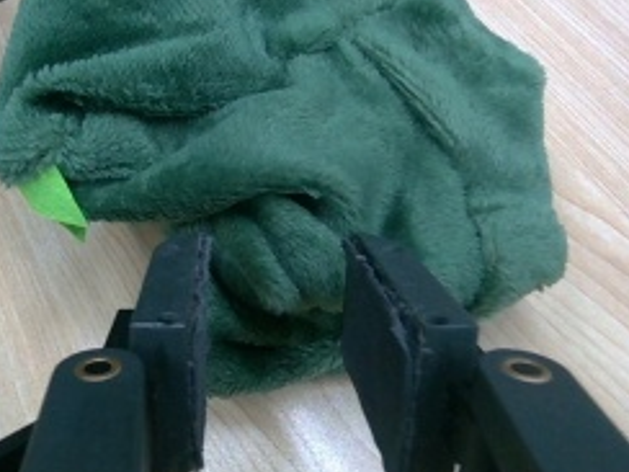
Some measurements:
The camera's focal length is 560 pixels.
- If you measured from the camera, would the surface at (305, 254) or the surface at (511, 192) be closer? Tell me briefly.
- That's the surface at (305, 254).
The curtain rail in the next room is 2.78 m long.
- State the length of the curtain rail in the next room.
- 2.78 m
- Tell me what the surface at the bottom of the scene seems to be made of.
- It seems to be made of light wood or a wood-effect laminate.
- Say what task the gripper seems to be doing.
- grasping a piece of cloth
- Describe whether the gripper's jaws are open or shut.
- open
